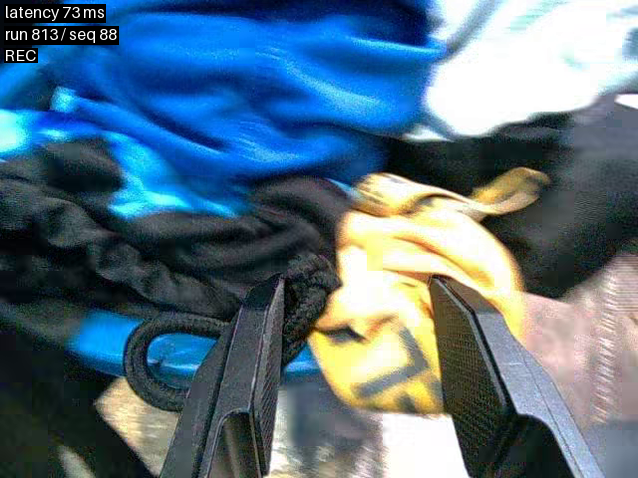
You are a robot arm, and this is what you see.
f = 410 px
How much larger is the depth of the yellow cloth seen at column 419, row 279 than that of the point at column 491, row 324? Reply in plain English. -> Something like 4.2 cm.
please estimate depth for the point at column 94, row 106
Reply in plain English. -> That's 14.8 cm.
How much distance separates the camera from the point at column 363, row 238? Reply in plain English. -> I'd say 13.9 cm.
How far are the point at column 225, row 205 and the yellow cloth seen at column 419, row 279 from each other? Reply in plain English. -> I'd say 7.2 cm.
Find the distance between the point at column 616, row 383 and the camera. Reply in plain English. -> About 71.2 cm from the camera.
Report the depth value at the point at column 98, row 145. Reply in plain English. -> Approximately 14.3 cm.
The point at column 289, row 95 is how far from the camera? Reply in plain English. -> Looks like 13.2 cm.
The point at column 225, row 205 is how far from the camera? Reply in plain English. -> 14.6 cm.
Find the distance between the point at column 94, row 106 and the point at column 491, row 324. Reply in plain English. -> It's about 14.9 cm.
